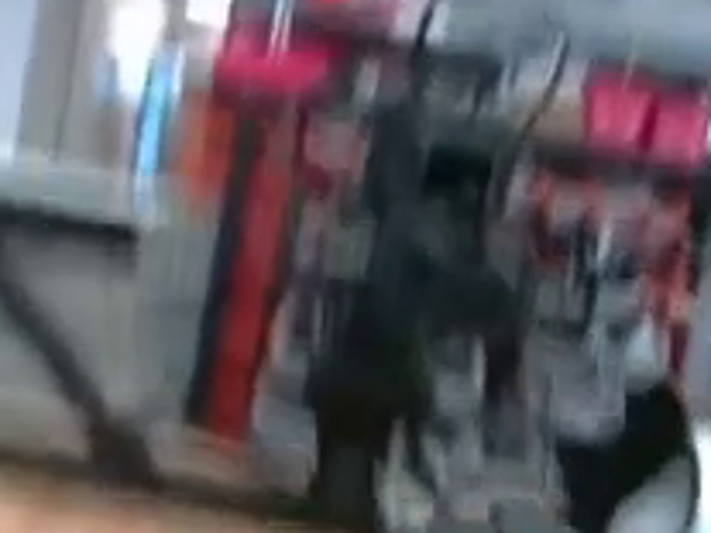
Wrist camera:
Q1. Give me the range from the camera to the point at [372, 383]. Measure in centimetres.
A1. 75.9 cm

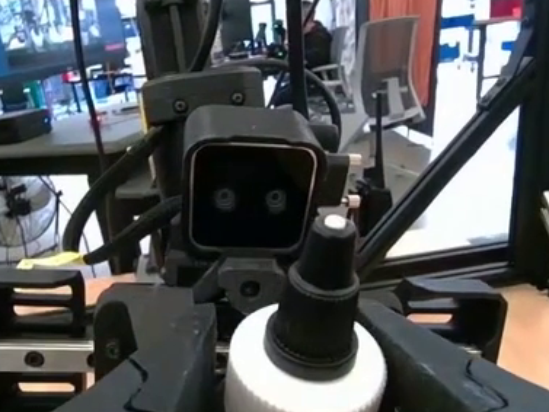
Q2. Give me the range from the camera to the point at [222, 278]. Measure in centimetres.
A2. 15.9 cm

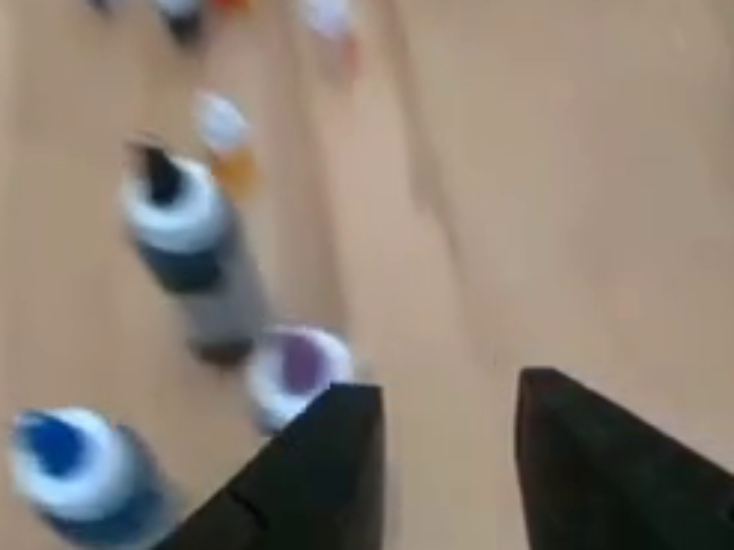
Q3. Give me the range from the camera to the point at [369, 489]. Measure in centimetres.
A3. 8.2 cm

